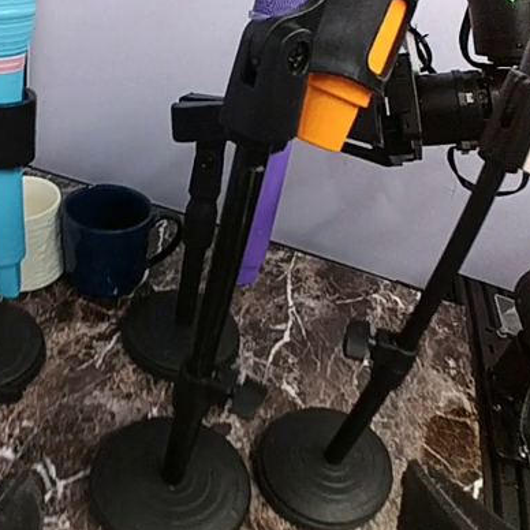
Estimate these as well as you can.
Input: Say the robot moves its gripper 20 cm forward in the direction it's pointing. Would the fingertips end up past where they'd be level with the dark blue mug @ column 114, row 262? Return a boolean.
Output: false
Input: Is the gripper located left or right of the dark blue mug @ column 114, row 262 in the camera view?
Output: right
